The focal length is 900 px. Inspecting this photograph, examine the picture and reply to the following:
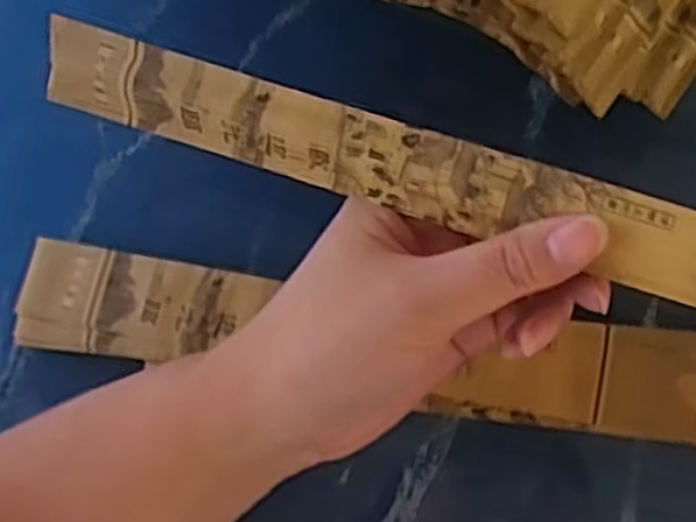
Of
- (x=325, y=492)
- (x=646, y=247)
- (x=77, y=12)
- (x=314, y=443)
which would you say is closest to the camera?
(x=646, y=247)

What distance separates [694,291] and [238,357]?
0.436 feet

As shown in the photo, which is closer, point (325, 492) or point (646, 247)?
point (646, 247)

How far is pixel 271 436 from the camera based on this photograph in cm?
27.5

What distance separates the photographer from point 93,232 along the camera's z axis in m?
0.371

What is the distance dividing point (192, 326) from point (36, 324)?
0.063m

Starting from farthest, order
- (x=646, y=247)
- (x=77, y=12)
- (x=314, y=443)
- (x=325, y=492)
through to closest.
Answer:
(x=77, y=12) > (x=325, y=492) > (x=314, y=443) > (x=646, y=247)

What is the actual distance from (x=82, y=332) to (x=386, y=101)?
0.149 metres

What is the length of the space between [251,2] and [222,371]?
165 millimetres

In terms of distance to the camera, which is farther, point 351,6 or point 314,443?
point 351,6

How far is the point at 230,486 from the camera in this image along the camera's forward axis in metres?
0.288

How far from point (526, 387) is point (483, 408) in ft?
0.057

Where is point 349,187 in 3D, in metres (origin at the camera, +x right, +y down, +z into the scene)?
(0.001, -0.023, 0.275)

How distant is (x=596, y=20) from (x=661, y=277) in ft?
0.288

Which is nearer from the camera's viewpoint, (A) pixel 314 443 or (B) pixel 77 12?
(A) pixel 314 443

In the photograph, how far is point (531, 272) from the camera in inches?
9.56

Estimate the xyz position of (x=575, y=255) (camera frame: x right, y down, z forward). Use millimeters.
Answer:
(62, -1, 240)

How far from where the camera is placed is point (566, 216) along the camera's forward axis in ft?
0.799

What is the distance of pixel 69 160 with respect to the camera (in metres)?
0.376

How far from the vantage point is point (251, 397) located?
0.269 m

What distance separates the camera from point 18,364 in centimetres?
37.2

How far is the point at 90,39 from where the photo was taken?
0.960 ft

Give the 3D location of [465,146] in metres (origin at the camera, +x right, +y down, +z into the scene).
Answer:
(0.034, -0.033, 0.255)
